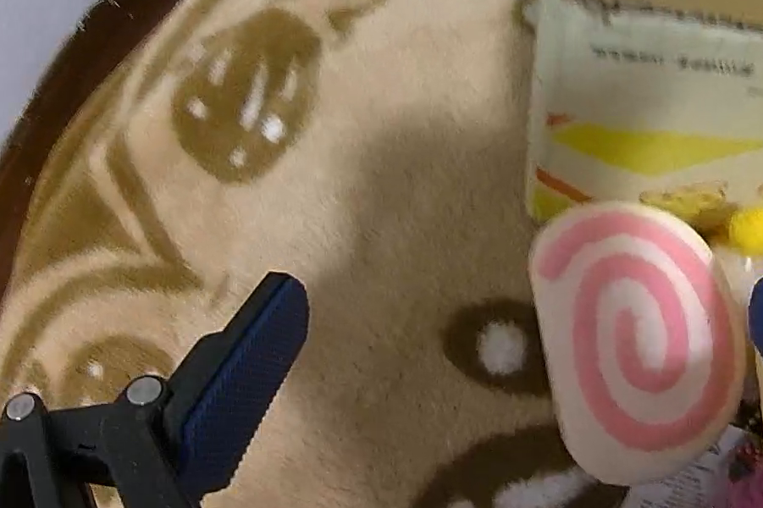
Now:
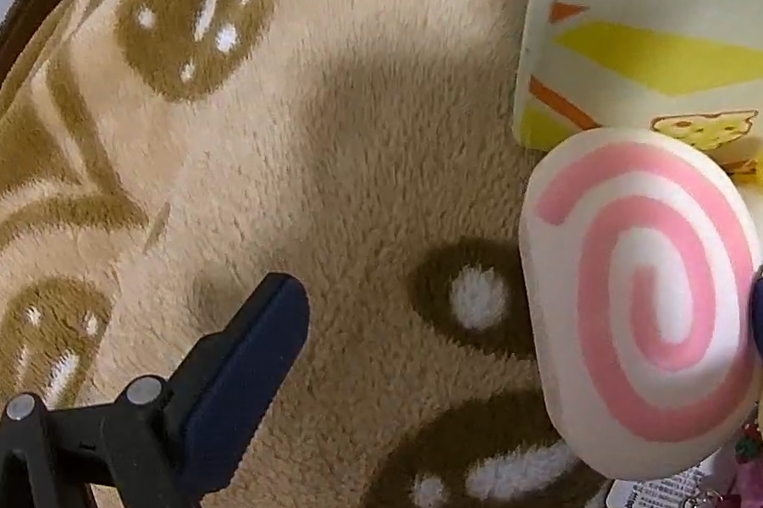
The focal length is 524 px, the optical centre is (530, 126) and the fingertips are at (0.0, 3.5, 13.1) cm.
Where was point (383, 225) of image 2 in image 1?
[419, 288]
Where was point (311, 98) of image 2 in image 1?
[352, 182]
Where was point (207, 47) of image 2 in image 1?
[255, 136]
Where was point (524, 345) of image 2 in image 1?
[542, 386]
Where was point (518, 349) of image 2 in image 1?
[537, 390]
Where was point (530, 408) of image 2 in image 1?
[550, 440]
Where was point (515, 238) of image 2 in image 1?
[531, 296]
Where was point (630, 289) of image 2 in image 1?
[615, 329]
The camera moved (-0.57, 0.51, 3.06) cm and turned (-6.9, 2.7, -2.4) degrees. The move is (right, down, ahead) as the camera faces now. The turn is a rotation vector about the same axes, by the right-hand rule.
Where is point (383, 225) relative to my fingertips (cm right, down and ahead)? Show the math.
Match in image 1: (419, 288)
Lens distortion: small
With the camera's turn undone = (419, 288) rotated by (6.9, -2.7, 2.4) degrees = (391, 217)
Parallax in x = 391 - 383 = 8 px, too small to triangulate
Depth by eye ≈ 15.4 cm
Right of the camera ≈ -4.5 cm
Down from the camera ≈ 3.0 cm
Offset = (right, down, depth) - fingertips = (-4.5, 3.0, 15.4) - (0.0, 3.5, 13.1) = (-4.5, -0.5, 2.3) cm
Is that point where the fingertips would close? no
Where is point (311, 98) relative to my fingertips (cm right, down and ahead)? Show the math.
Match in image 1: (352, 182)
Lens distortion: too large to triangulate
Depth by eye ≈ 17.2 cm
Right of the camera ≈ -7.7 cm
Down from the camera ≈ -1.0 cm
Offset = (right, down, depth) - fingertips = (-7.7, -1.0, 17.2) - (0.0, 3.5, 13.1) = (-7.7, -4.5, 4.1) cm
Is that point where the fingertips would close? no
